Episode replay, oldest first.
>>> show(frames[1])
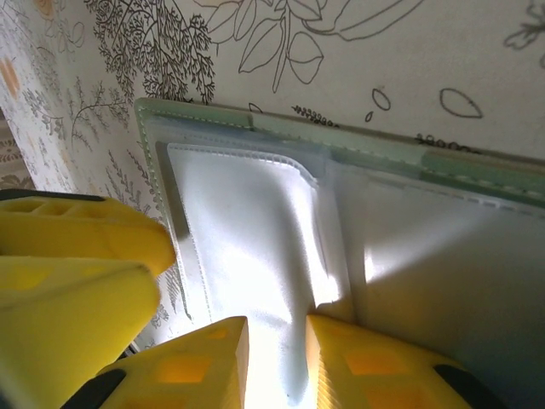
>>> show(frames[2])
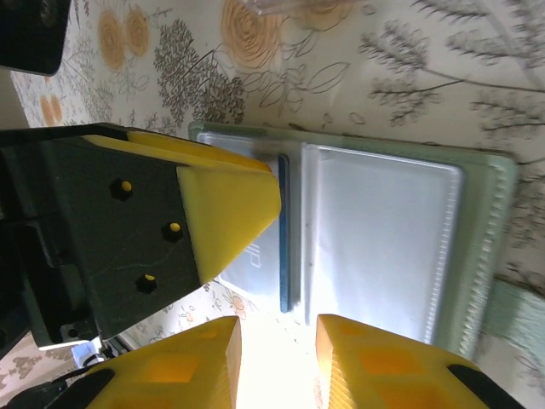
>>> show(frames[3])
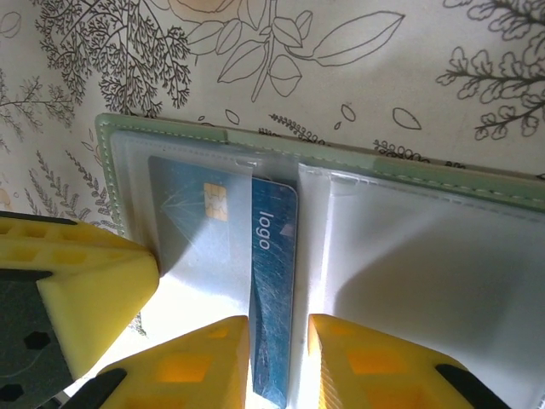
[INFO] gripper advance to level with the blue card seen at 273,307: 1.1 cm
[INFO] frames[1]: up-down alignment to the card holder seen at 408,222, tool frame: Up 4.3 cm
